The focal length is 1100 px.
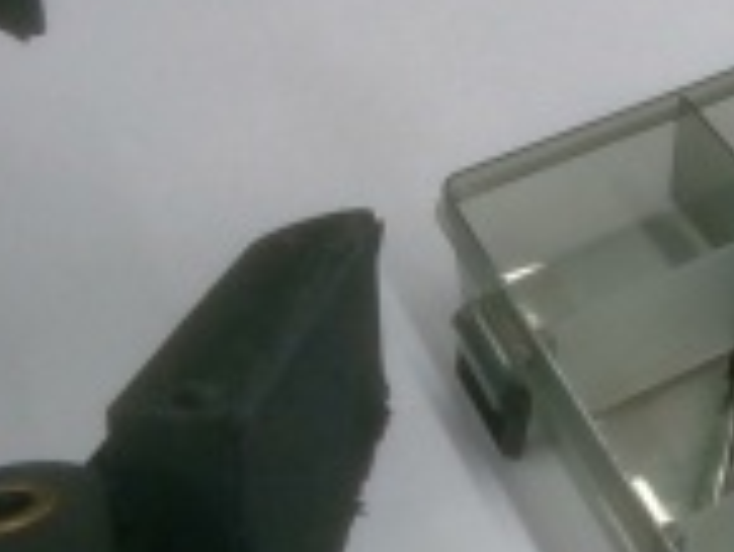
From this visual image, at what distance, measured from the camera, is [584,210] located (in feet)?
0.89

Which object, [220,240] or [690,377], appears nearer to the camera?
[690,377]

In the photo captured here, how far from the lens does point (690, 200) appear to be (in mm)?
272

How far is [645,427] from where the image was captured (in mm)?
248

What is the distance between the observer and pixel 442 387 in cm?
26.5

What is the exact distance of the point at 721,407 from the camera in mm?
248

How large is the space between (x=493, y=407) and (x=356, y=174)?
0.10 metres

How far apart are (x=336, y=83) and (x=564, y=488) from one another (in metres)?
0.15

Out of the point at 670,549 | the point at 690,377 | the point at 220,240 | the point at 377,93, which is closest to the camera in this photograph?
the point at 670,549

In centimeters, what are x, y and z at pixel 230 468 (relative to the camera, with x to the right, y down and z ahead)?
(-0.8, 1.2, 7.1)

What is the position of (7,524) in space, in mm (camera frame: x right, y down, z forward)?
(-20, 14, 69)

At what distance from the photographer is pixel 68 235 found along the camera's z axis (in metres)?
0.31

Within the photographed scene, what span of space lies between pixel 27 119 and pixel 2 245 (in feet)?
0.16

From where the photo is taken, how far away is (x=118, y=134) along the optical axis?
1.101 ft

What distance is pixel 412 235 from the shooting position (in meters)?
0.30

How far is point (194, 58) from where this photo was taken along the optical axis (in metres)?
0.35

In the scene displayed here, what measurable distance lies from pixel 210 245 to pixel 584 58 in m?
0.12

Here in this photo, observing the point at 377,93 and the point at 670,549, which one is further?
the point at 377,93

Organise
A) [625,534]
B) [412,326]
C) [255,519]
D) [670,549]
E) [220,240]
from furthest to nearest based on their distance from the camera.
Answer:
[220,240]
[412,326]
[625,534]
[670,549]
[255,519]

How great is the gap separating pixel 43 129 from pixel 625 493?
0.21 metres

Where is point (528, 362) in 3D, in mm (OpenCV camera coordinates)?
(33, 17, 223)

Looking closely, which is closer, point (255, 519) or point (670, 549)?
point (255, 519)

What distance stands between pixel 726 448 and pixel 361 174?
0.13 metres
